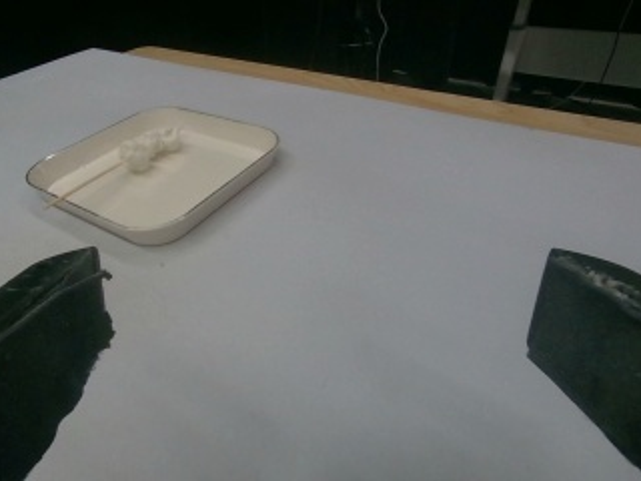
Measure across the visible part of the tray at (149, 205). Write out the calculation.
Physical size ≈ 15.5 cm
Edge pixels: (76, 214), (258, 126)
Apparent size = √((258 - 76)² + (214 - 126)²) = 202 px
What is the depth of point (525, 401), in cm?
17.6
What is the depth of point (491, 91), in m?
1.626
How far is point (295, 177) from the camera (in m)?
0.324
